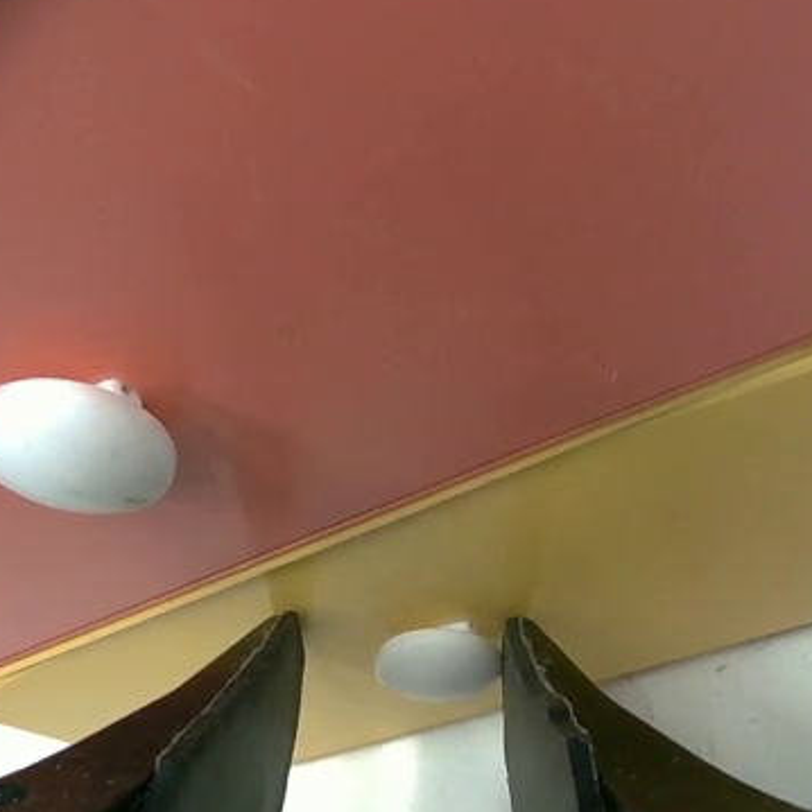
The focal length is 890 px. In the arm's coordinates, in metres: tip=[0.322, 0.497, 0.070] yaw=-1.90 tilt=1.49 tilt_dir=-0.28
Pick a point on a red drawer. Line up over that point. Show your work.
Red drawer: at (390, 231)
Spot straight below the gripper: (399, 639)
Error right in the picture ≈ 0.046 m
Error up in the picture ≈ -0.003 m
Picture right, in the arm's axes = (cos(yaw), sin(yaw)) = (cos(-1.90), sin(-1.90)) = (-0.323, -0.946)
Picture up, in the arm's axes = (-sin(yaw), cos(yaw)) = (0.946, -0.323)
Move = error right × picture right + error up × picture up = 0.046 × (-0.323, -0.946) + (-0.003) × (0.946, -0.323) = (-0.018, -0.043) m
Target = tip + move = (0.322, 0.497) + (-0.018, -0.043) = (0.304, 0.454) m
Length of the move = √((-0.018)² + (-0.043)²) = 0.047 m
Lined up already (within 0.02 m)? 0.047 ≥ 0.02, so no
